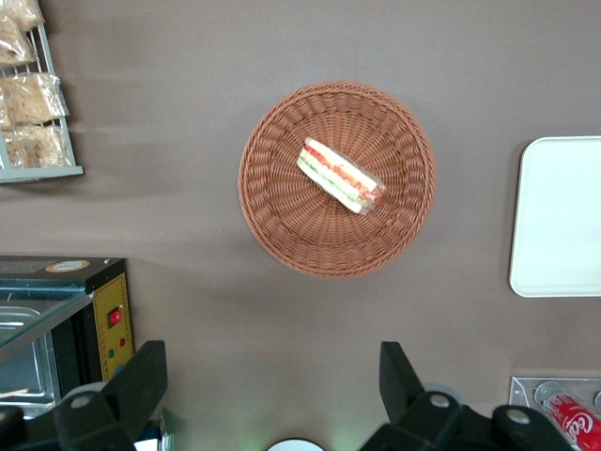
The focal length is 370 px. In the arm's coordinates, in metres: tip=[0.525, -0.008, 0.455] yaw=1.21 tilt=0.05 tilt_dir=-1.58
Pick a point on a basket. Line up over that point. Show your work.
Basket: at (299, 223)
Spot straight below the gripper: (307, 212)
Error right in the picture ≈ -0.014 m
Error up in the picture ≈ -0.017 m
Picture right, in the arm's axes = (cos(yaw), sin(yaw)) = (cos(1.21), sin(1.21)) = (0.353, 0.936)
Picture up, in the arm's axes = (-sin(yaw), cos(yaw)) = (-0.936, 0.353)
Move = error right * picture right + error up * picture up = -0.014 * (0.353, 0.936) + (-0.017) * (-0.936, 0.353) = (0.011, -0.019) m
Goal = tip + move = (0.525, -0.008) + (0.011, -0.019) = (0.536, -0.027) m
Length of the move = sqrt(0.011^2 + (-0.019)^2) = 0.022 m
Lined up before moving (within 0.02 m)? 0.022 >= 0.02, so no
